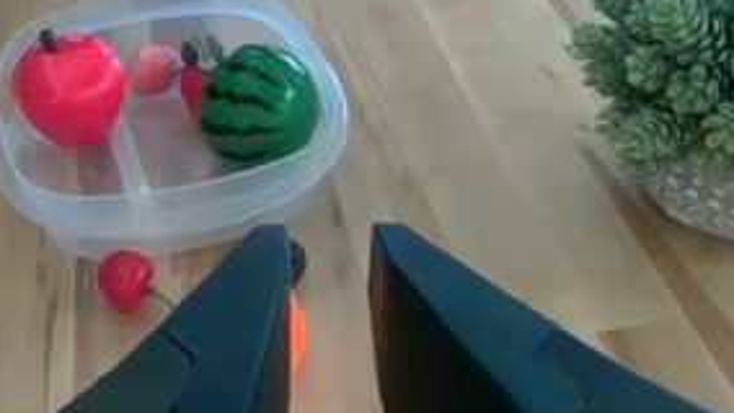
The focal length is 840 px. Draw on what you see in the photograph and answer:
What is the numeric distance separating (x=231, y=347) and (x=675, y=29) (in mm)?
316

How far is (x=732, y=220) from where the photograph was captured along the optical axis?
1.300 ft

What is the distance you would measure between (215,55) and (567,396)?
0.411 metres

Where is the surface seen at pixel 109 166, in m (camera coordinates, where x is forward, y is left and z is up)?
(0.429, 0.136, 0.021)

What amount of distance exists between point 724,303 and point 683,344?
33mm

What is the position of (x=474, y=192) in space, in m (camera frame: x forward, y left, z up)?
(0.441, -0.053, 0.008)

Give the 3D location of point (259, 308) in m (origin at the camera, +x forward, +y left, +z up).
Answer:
(0.081, 0.010, -0.010)

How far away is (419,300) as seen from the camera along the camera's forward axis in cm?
8.4

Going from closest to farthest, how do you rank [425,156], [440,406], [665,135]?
[440,406]
[665,135]
[425,156]

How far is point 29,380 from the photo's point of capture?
34.9cm

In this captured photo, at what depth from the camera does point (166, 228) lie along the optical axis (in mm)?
367

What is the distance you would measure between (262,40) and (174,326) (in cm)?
40.5

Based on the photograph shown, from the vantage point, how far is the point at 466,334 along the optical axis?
0.077 m

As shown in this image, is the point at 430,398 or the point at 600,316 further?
the point at 600,316

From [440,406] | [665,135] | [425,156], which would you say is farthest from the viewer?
[425,156]

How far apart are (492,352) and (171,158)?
383mm

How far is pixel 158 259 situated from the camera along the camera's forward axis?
39.2 cm

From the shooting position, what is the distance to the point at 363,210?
0.426 m

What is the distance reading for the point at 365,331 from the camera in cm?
37.8

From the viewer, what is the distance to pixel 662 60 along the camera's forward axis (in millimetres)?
353

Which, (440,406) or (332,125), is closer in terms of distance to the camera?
(440,406)

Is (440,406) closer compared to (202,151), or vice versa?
(440,406)

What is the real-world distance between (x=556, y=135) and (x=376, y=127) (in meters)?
0.099
